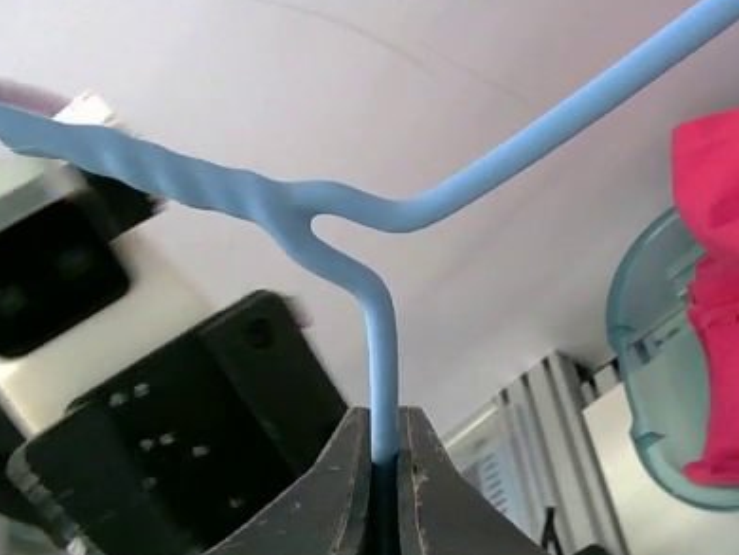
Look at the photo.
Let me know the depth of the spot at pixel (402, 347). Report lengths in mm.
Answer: 726
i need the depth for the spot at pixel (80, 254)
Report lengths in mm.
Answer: 189
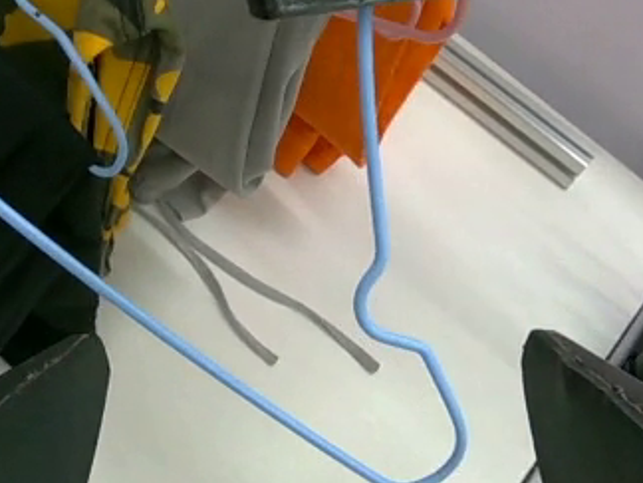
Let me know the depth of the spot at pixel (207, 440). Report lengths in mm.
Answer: 538
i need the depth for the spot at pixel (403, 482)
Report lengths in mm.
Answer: 563
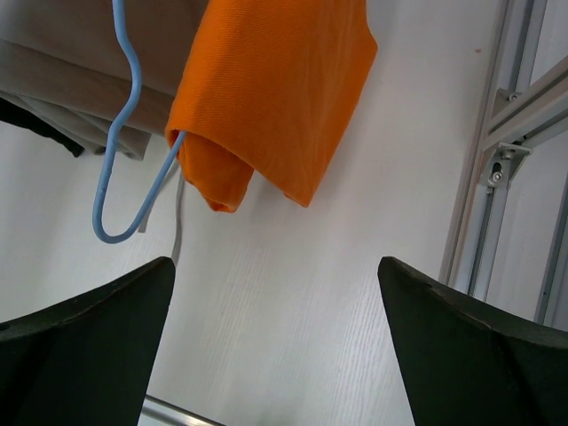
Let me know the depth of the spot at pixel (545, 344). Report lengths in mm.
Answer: 61
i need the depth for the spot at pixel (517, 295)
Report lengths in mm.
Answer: 419
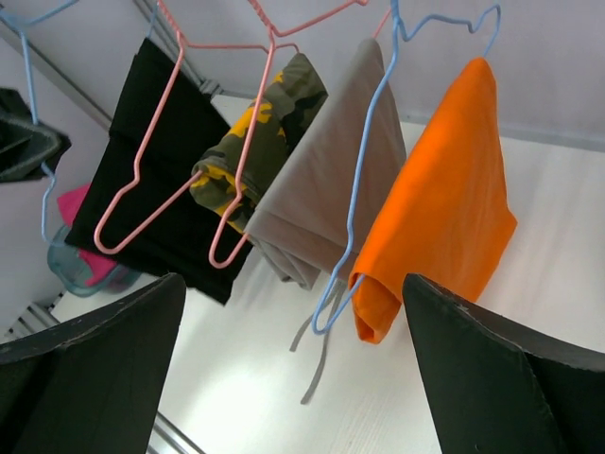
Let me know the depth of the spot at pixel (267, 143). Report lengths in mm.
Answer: 496
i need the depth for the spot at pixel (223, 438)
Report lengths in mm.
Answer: 571
